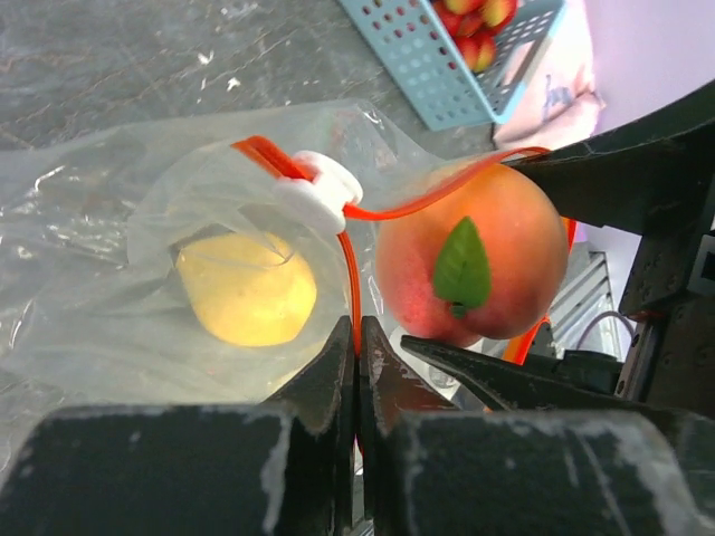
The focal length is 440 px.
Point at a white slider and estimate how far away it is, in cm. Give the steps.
Position in the image: (314, 203)
Edges: (300, 223), (334, 161)
Apparent span = √((334 − 300)² + (223 − 161)²) = 71 px
Physical span ≈ 2.0 cm
Distance = focal length × physical span / apparent span = 440 × 2.0 / 71 = 12.4 cm
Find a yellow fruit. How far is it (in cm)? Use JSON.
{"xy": [239, 284], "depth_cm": 31.8}
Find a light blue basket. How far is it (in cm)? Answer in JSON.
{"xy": [403, 30], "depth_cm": 36.3}
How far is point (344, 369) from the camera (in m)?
0.10
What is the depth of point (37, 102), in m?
0.25
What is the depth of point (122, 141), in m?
0.28
